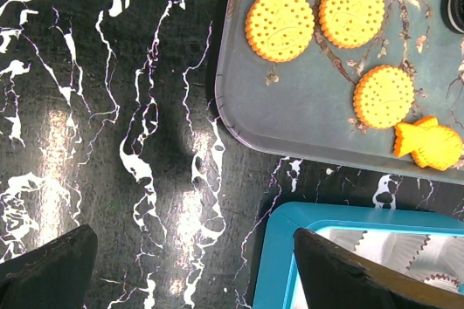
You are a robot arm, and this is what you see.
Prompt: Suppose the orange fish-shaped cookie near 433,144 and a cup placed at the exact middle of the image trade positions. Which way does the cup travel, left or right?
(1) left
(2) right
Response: (2) right

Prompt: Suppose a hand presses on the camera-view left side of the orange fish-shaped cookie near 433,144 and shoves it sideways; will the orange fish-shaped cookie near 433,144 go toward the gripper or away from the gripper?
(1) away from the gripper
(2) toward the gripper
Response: (1) away from the gripper

